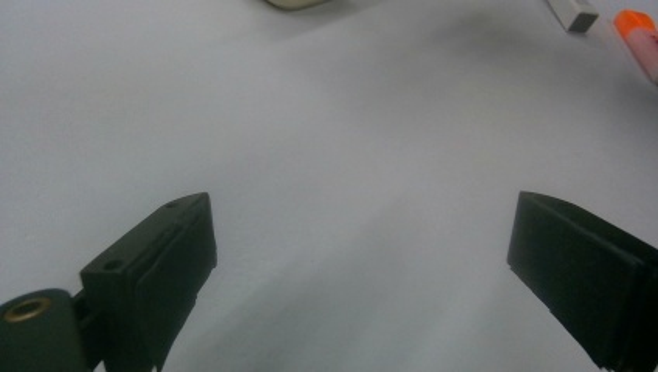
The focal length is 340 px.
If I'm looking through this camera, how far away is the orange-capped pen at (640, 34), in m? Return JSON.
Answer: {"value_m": 0.310}
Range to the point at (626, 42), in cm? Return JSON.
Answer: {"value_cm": 32.0}
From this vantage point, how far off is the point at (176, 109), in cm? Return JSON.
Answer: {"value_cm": 19.0}
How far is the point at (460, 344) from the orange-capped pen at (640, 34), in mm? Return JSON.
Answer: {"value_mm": 359}
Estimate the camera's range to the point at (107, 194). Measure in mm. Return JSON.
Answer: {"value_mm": 151}
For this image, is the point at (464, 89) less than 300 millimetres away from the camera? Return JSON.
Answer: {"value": true}
